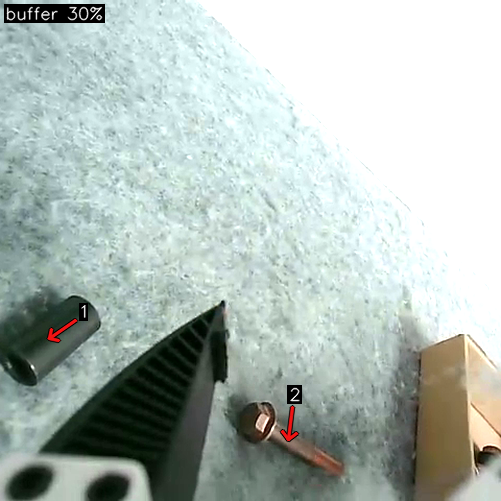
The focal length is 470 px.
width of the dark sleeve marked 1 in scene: 1.9 centimetres
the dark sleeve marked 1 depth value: 16.6 centimetres
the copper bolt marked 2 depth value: 23.0 centimetres
